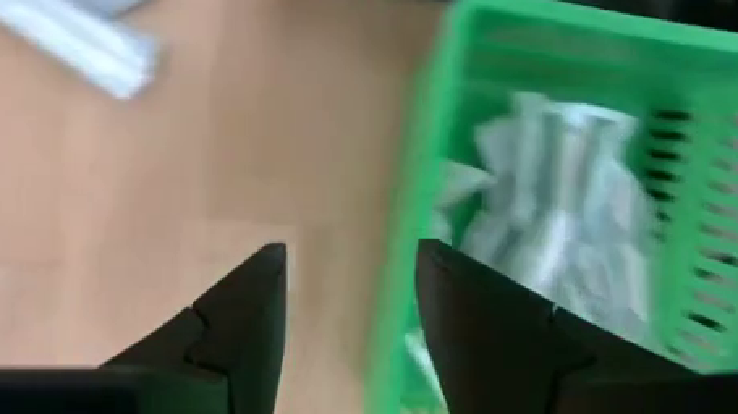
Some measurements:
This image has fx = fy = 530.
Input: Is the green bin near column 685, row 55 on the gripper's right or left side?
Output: right
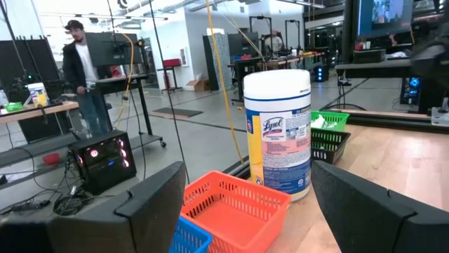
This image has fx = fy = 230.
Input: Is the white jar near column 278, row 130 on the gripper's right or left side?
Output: right
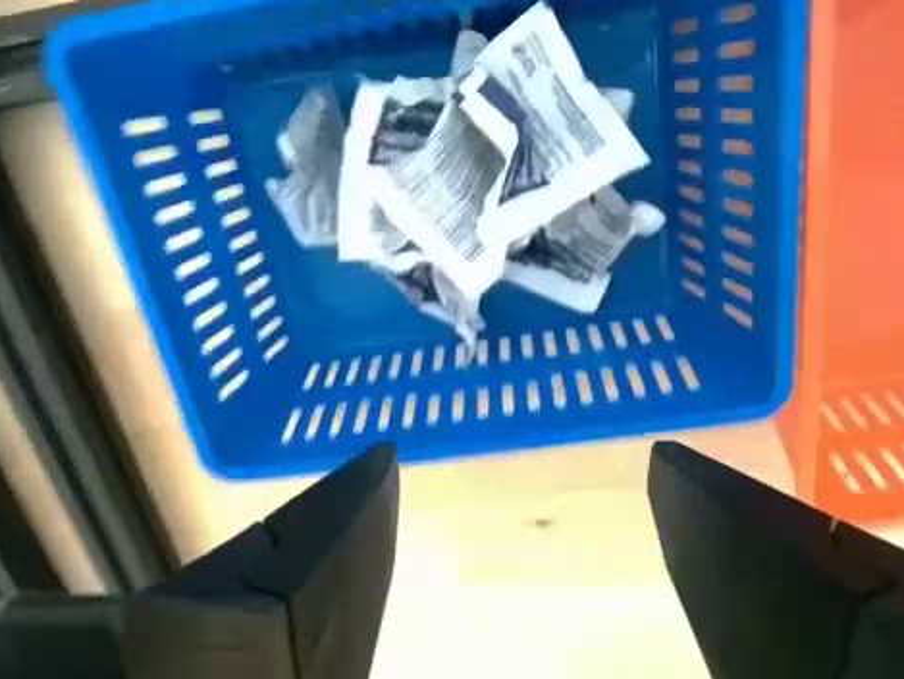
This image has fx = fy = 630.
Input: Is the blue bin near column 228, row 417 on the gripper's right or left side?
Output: left
